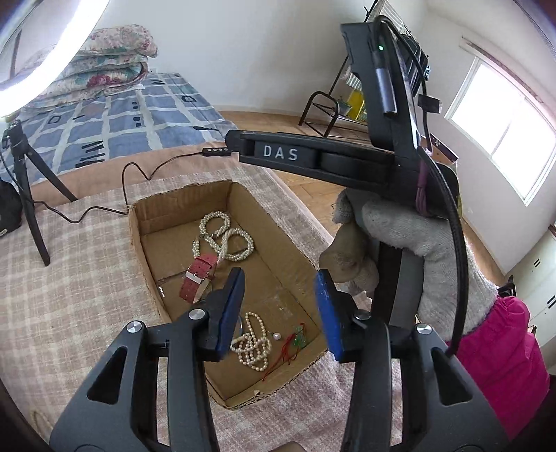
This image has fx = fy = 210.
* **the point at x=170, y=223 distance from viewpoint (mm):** 284
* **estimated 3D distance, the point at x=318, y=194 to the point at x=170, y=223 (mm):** 906
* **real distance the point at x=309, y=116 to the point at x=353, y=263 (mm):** 2161
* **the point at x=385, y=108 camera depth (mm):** 81
